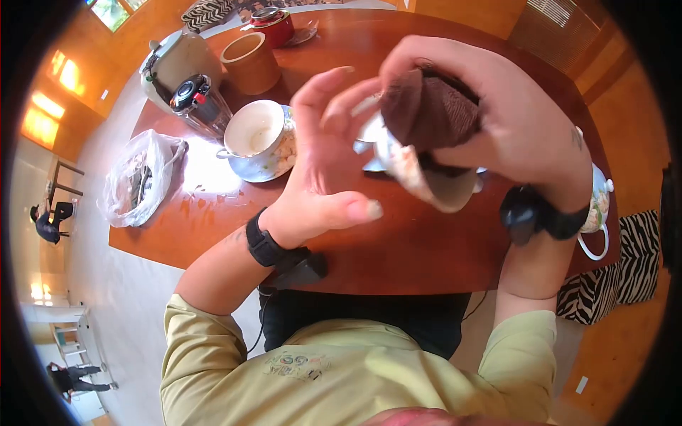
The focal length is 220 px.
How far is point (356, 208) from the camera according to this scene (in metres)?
0.125

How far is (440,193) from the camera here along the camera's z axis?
16.0 centimetres

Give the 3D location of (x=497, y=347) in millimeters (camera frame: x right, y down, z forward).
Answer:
(211, 175, 202)

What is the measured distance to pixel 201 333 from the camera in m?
0.210

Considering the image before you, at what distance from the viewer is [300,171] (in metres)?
0.171

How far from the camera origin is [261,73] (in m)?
0.328

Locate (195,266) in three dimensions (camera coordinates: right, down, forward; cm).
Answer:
(-19.8, 6.4, 24.1)

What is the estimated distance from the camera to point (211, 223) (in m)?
0.338

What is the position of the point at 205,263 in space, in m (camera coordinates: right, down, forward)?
(-0.176, 0.058, 0.237)

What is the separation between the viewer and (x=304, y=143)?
0.166m

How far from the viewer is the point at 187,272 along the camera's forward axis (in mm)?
243

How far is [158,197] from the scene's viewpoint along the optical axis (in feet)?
1.091
